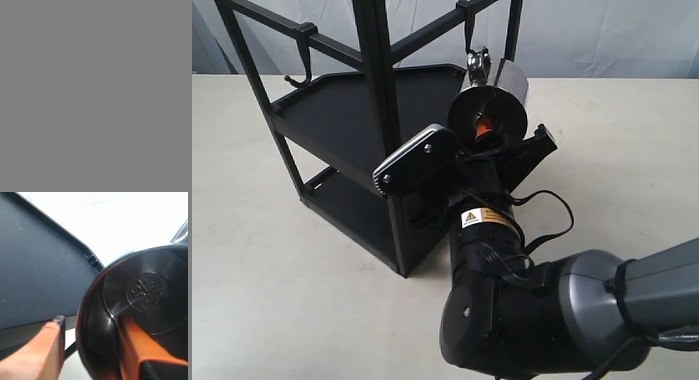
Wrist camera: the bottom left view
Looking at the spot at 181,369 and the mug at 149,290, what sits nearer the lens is the spot at 181,369.
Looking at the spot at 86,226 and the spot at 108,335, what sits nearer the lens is the spot at 108,335.
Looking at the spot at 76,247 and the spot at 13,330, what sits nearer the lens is the spot at 13,330.
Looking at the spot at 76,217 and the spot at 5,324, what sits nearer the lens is the spot at 5,324.
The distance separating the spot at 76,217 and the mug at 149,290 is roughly 45.4 centimetres.
